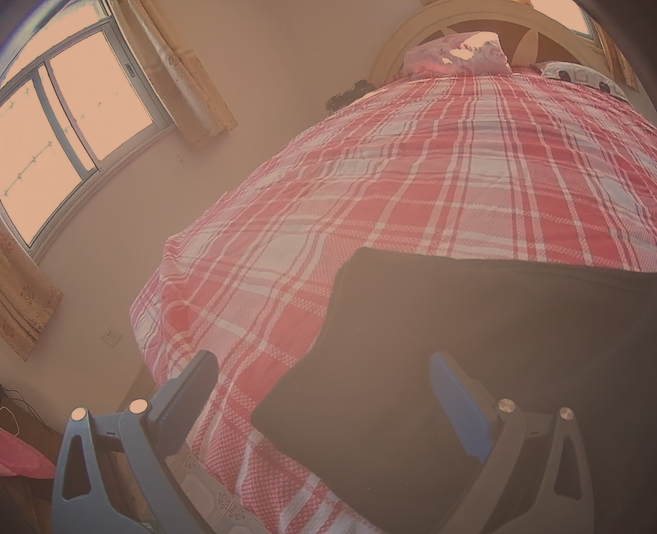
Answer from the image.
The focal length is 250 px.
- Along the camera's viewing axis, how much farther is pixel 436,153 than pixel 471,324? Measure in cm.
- 15.1 cm.
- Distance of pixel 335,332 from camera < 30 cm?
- Yes.
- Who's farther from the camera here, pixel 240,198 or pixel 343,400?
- Pixel 240,198.
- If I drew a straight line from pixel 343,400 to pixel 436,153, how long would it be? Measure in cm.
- 29.2 cm.
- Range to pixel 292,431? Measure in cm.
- 10.1 cm.
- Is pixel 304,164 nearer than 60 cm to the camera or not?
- Yes.
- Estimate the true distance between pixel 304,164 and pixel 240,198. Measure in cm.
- 12.1 cm.
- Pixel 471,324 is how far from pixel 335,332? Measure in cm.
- 7.1 cm.
